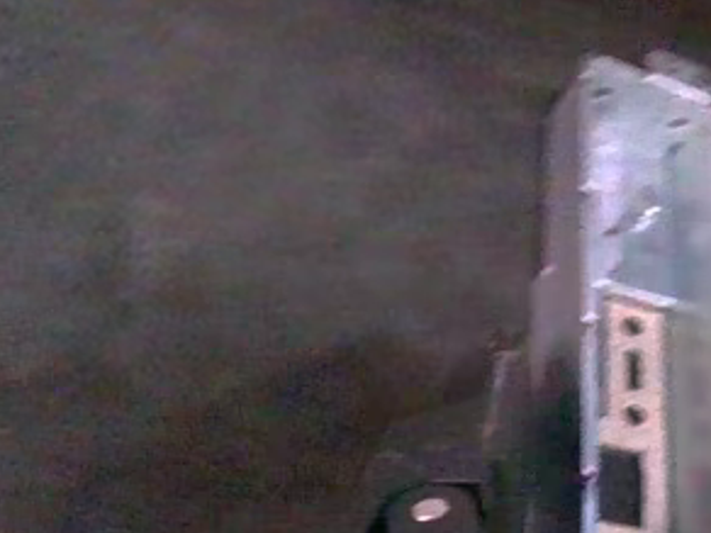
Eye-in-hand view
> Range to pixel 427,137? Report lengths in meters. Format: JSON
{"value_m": 0.188}
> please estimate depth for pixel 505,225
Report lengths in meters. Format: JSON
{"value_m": 0.185}
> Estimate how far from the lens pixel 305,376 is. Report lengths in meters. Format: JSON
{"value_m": 0.163}
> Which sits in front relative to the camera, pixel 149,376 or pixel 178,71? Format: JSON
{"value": "pixel 149,376"}
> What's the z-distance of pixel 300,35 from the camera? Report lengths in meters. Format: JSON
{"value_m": 0.190}
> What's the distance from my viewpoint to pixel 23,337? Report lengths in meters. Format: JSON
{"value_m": 0.155}
